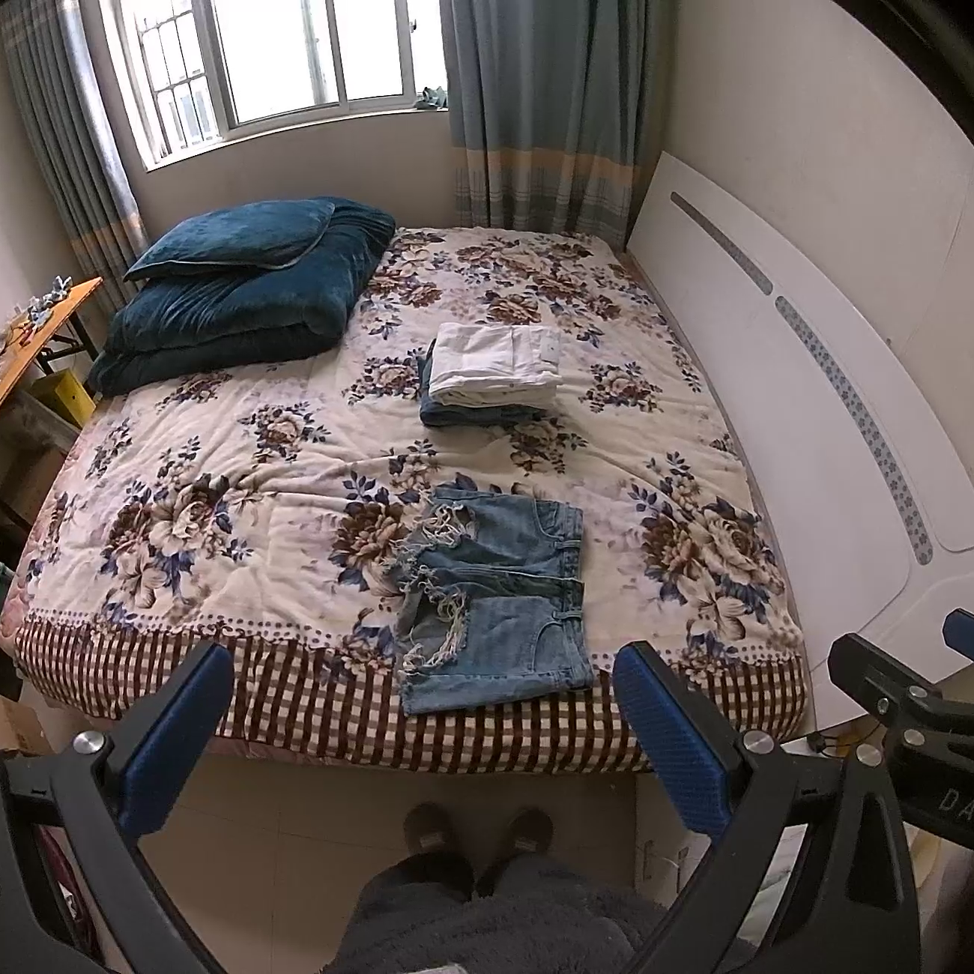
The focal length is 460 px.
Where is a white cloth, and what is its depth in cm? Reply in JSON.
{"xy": [479, 363], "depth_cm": 94.8}
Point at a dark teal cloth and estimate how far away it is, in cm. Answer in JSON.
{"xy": [237, 316], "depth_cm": 113.3}
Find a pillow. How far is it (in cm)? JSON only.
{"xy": [267, 234], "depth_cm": 116.2}
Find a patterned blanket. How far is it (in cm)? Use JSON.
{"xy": [241, 509], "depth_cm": 93.7}
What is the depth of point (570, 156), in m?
1.407
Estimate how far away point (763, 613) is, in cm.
72.9
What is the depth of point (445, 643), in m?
0.749
